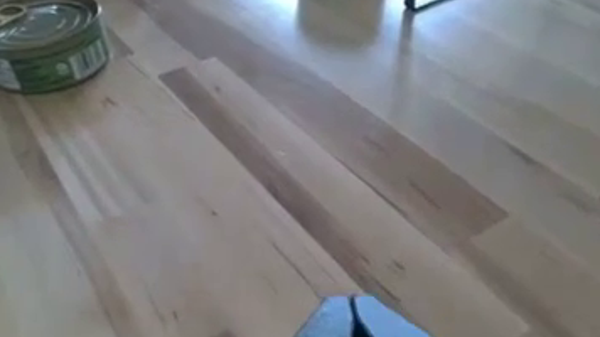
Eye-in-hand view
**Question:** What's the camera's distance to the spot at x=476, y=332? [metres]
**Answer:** 0.217 m.

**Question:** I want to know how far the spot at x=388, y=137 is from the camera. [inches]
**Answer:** 12.5 in.

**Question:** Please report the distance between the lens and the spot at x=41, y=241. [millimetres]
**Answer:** 265 mm.

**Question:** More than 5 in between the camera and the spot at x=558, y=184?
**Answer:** Yes.

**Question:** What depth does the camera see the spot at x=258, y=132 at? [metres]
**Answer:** 0.326 m.

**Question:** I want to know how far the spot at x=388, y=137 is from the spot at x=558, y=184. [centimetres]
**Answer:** 9.4 cm.

